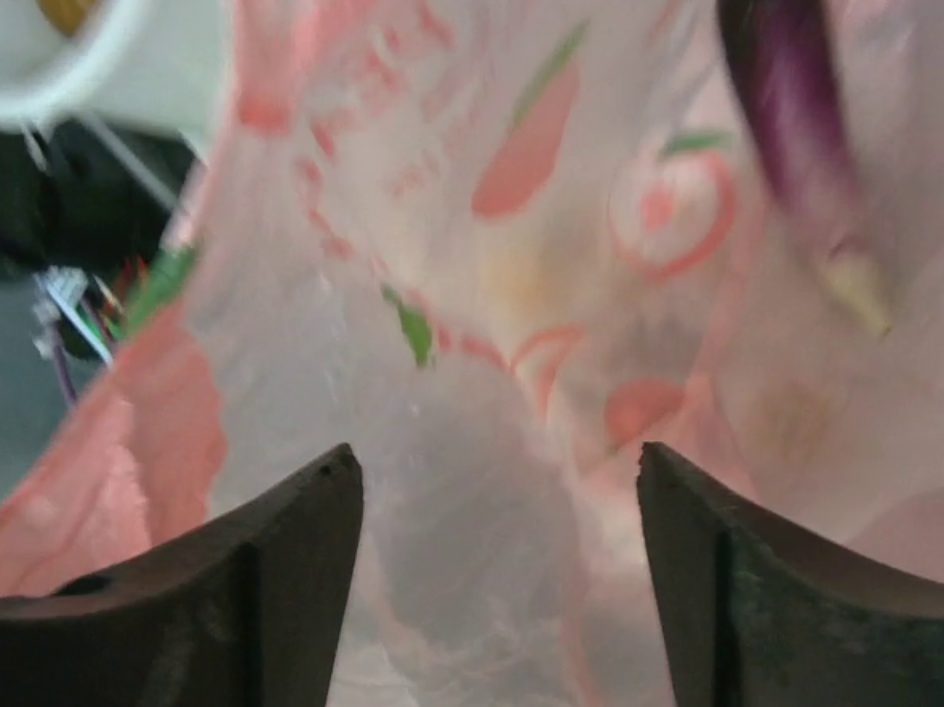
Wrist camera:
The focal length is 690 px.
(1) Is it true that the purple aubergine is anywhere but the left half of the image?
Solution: yes
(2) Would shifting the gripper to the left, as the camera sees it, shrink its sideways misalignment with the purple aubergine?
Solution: no
